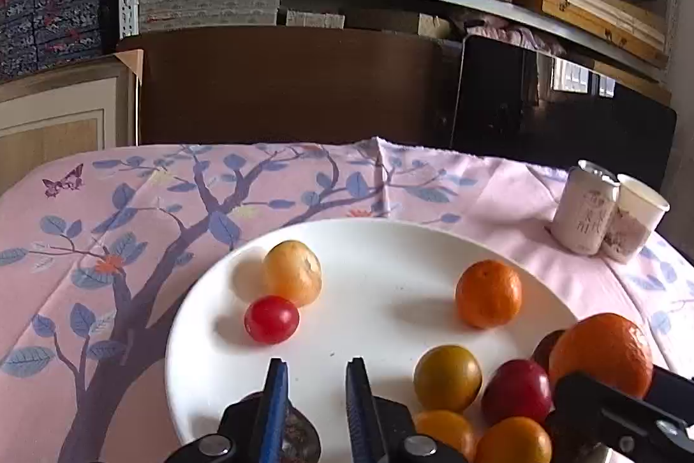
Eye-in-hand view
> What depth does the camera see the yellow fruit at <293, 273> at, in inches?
9.4 in.
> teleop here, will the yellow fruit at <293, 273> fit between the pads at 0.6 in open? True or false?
False.
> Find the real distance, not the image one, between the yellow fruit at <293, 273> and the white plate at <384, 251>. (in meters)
0.092 m.
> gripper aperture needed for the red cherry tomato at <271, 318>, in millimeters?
32 mm.
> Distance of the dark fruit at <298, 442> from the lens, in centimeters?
14.9 cm.
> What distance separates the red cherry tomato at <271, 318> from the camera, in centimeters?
21.9 cm.
